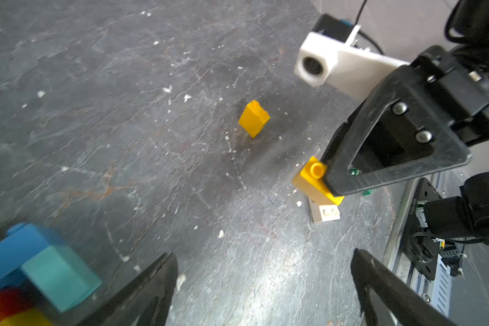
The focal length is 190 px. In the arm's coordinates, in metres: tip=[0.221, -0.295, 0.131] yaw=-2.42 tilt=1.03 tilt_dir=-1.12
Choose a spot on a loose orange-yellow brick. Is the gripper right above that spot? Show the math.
Loose orange-yellow brick: pixel (254, 118)
Where the gripper would land: (218, 266)
Error right in the picture ≈ 0.020 m
Error up in the picture ≈ 0.157 m
Picture right, in the arm's axes = (cos(yaw), sin(yaw)) = (cos(-2.42), sin(-2.42)) = (-0.751, -0.661)
Picture up, in the arm's axes = (-sin(yaw), cos(yaw)) = (0.661, -0.751)
Move = error right × picture right + error up × picture up = 0.020 × (-0.751, -0.661) + 0.157 × (0.661, -0.751) = (0.089, -0.131) m
Goal = tip + move = (0.221, -0.295) + (0.089, -0.131) = (0.310, -0.426) m
Length of the move = √(0.089² + (-0.131)²) = 0.158 m
Lined up (within 0.02 m)? 0.158 ≥ 0.02, so no
